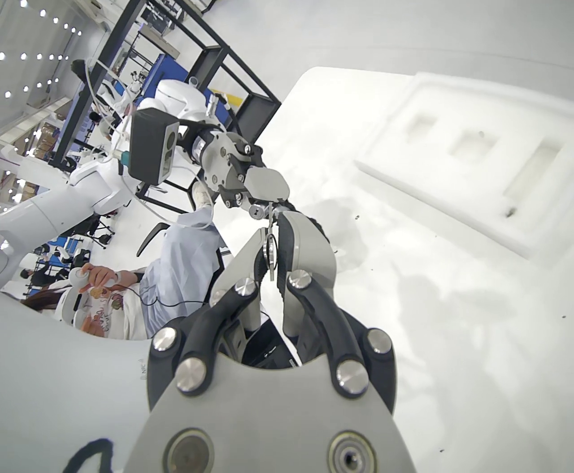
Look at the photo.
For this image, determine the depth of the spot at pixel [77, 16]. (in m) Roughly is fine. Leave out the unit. 3.76
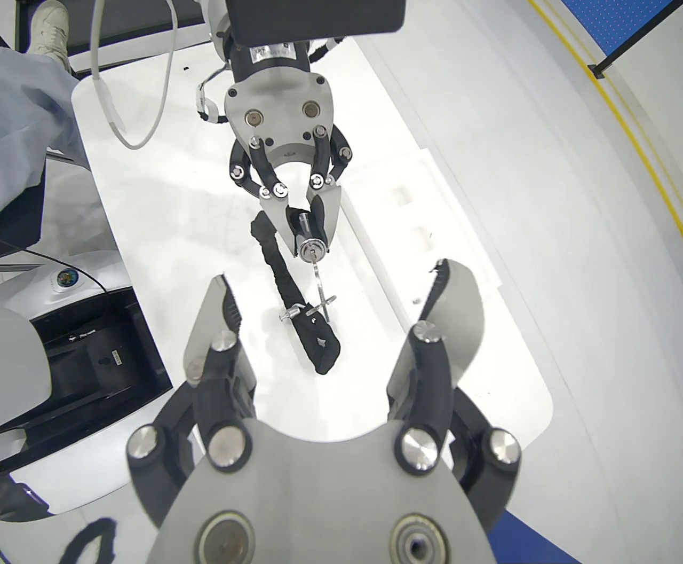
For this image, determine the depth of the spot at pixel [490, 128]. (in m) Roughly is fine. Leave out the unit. 1.41
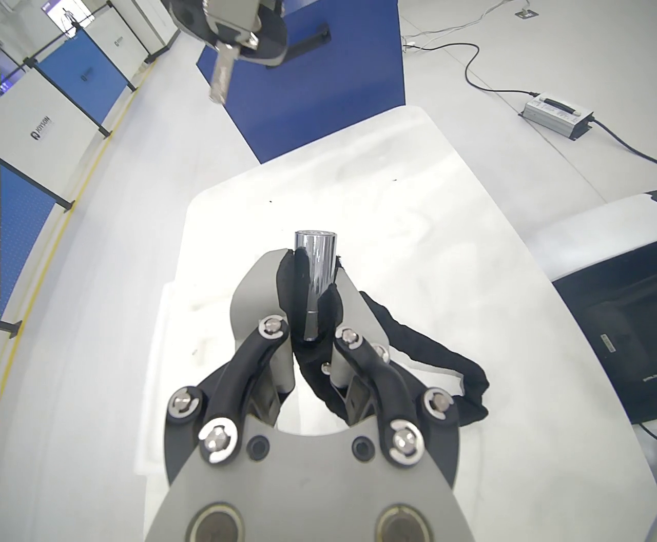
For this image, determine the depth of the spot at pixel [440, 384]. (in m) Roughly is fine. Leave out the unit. 0.27
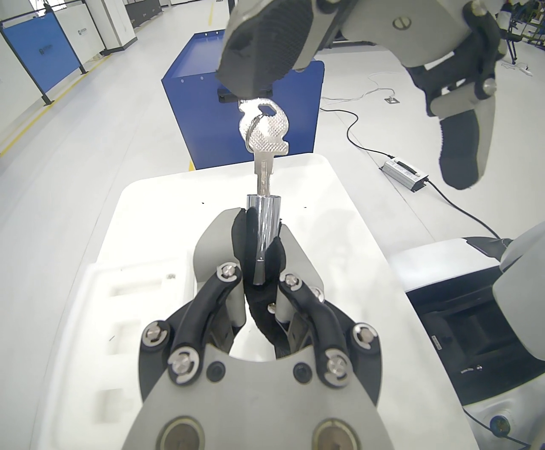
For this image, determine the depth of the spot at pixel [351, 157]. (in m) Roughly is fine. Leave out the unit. 1.54
